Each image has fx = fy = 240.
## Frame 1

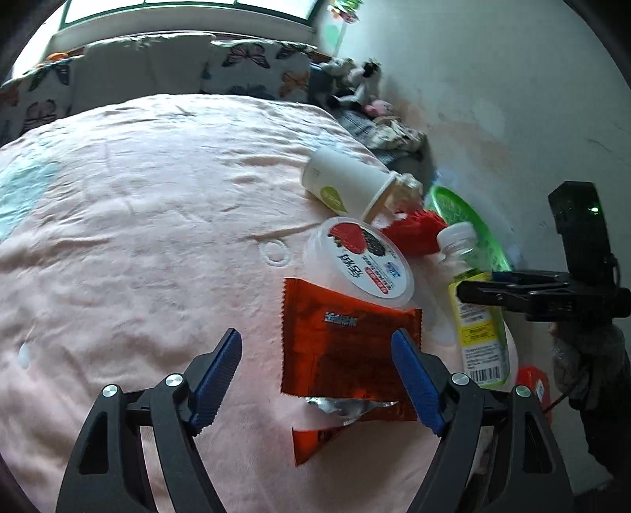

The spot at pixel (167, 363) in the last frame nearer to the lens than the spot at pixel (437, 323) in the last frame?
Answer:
yes
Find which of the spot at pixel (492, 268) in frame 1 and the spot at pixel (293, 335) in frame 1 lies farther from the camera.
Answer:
the spot at pixel (492, 268) in frame 1
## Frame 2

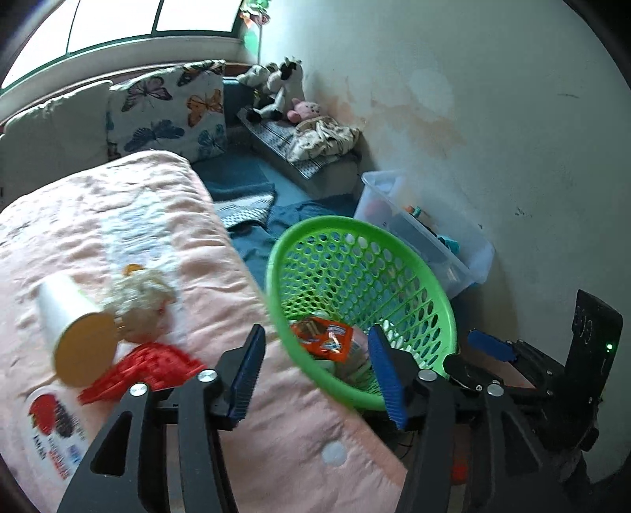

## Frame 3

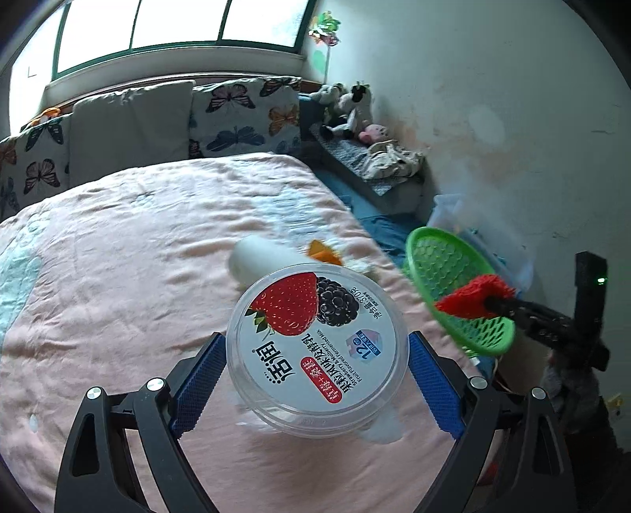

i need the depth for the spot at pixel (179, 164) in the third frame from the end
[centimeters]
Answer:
approximately 21.5cm
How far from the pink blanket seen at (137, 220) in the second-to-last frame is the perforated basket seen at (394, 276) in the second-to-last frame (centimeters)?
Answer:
approximately 40.0cm
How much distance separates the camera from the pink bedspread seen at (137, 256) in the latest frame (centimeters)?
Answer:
approximately 24.0cm
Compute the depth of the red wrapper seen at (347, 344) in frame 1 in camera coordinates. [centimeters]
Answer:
approximately 13.1cm
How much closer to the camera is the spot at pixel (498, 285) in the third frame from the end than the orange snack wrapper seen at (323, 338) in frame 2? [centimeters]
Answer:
23.7cm
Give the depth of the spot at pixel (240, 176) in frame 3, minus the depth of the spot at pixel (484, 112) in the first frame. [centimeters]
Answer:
-31.6cm
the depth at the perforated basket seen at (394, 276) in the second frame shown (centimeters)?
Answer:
approximately 39.4cm
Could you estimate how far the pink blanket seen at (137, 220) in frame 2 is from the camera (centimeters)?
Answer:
approximately 25.4cm
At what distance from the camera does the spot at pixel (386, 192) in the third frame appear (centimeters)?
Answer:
approximately 97.4cm
